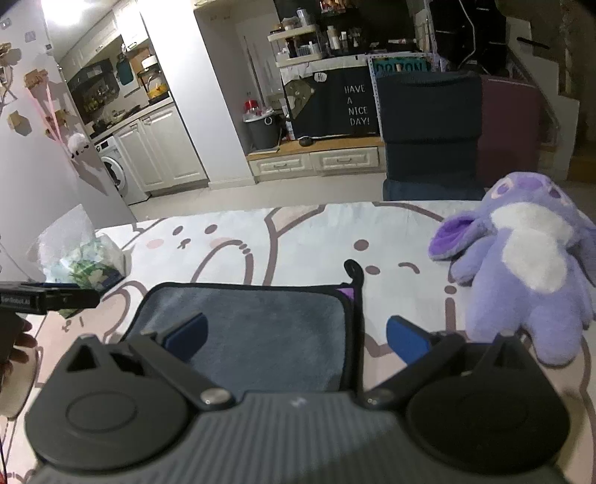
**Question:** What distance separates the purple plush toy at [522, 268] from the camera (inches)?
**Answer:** 7 in.

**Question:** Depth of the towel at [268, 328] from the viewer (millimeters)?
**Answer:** 287 mm.

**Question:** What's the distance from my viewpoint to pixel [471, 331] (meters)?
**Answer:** 0.21 m.

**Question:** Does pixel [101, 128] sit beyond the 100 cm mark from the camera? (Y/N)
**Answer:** Y.

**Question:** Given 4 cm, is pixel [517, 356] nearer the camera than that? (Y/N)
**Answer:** N.

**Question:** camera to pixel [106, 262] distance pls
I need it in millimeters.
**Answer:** 406 mm.

